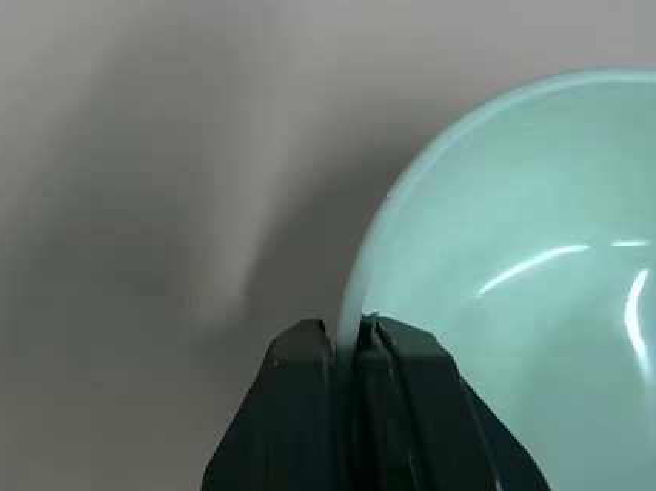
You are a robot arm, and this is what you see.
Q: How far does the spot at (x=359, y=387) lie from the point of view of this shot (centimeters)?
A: 7.7 centimetres
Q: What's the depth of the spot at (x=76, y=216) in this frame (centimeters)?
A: 14.7 centimetres
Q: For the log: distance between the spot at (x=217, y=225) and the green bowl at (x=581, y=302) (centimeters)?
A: 8.8 centimetres
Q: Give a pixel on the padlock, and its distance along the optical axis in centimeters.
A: No padlock visible
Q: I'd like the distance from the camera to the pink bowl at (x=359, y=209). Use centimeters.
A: No pink bowl visible
